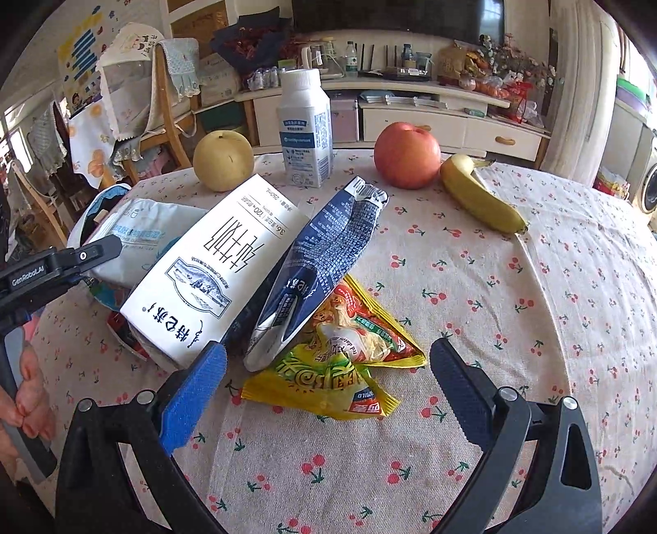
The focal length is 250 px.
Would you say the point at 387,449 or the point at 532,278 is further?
the point at 532,278

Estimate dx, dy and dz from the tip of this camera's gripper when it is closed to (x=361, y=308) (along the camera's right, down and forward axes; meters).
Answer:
(0.017, -0.015, 0.020)

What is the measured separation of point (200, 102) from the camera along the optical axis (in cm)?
112.6

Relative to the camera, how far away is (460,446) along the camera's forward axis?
104 mm

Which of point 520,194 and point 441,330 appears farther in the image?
point 520,194

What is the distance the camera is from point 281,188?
286 millimetres

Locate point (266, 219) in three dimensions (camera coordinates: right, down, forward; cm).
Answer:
(-4.2, -3.4, 16.0)

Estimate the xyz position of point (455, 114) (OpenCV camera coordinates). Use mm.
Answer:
(634, -799, 987)

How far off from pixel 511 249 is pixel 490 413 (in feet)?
0.621

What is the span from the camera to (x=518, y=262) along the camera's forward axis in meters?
0.180

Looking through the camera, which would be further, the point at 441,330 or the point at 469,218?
the point at 469,218

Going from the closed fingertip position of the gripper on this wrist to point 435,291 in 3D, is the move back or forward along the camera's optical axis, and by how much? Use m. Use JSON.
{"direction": "forward", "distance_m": 0.046}

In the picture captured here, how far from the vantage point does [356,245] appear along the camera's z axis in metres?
0.146

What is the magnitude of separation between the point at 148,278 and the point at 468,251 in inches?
9.16

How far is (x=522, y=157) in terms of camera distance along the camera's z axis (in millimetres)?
1075

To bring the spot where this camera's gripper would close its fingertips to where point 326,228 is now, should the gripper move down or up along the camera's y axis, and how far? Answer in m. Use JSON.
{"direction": "up", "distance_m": 0.062}

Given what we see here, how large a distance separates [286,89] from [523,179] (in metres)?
0.344

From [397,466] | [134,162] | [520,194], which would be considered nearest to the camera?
[397,466]

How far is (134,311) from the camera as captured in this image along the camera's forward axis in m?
0.098

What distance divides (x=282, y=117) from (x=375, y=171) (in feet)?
0.433

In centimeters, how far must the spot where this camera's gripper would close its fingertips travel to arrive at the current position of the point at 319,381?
2.7

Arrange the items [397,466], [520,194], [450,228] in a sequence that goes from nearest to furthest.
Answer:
[397,466], [450,228], [520,194]

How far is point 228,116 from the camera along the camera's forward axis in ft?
3.788

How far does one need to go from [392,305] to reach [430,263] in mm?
53

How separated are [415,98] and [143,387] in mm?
1424

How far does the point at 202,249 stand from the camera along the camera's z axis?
129 millimetres

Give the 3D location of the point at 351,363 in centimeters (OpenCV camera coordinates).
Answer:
(0.9, 4.1, 10.7)
